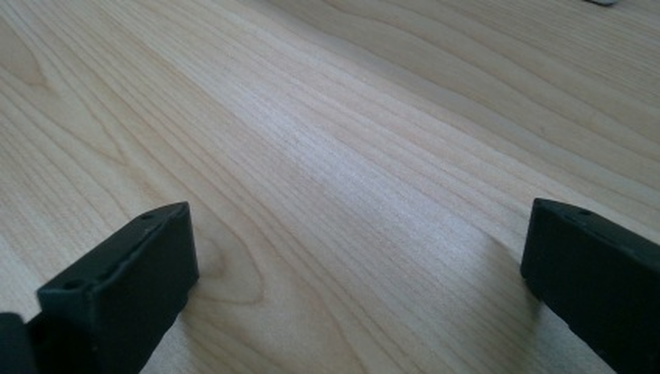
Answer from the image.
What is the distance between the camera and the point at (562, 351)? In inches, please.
3.4 in.
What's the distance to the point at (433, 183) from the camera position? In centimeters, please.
11.0 cm.
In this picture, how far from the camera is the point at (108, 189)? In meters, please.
0.108 m.
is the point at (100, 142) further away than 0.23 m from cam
No.
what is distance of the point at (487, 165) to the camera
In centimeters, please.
11.3 cm.
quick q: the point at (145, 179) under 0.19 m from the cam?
Yes.
